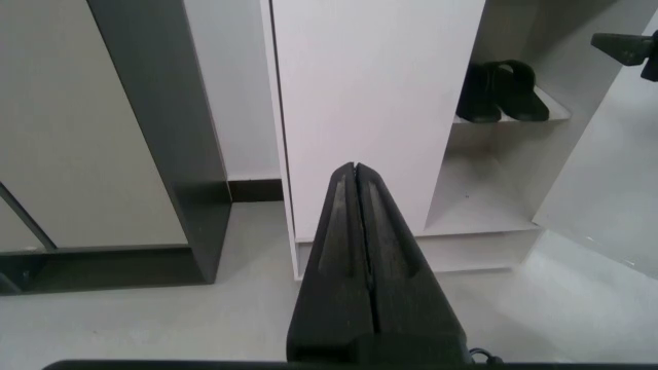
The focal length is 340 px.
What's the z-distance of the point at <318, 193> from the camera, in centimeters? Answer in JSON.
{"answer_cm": 55.2}
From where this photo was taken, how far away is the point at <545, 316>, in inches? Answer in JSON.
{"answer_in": 26.5}
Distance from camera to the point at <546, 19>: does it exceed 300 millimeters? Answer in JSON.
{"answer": true}
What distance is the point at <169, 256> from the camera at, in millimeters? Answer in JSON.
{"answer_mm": 731}
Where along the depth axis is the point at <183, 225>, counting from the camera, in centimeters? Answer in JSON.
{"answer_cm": 58.6}
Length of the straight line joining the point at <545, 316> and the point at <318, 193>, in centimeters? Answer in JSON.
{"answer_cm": 53.2}
